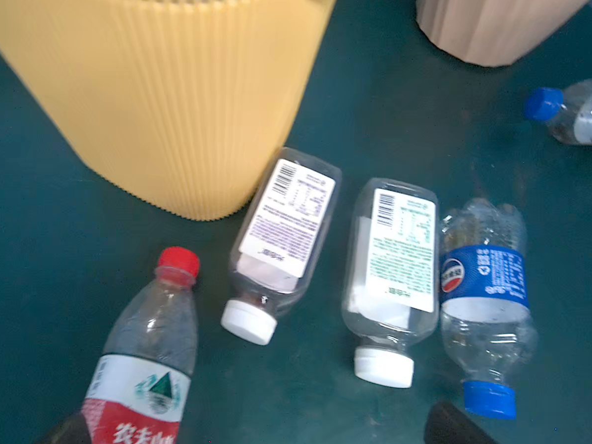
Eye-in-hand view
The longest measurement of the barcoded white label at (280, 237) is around 8.7 centimetres.
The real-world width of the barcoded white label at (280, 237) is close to 5.3 centimetres.
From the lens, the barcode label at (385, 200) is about 28.3 centimetres away.
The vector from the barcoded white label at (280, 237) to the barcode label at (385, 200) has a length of 9.8 centimetres.
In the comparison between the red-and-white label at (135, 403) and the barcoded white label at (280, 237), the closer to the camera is the red-and-white label.
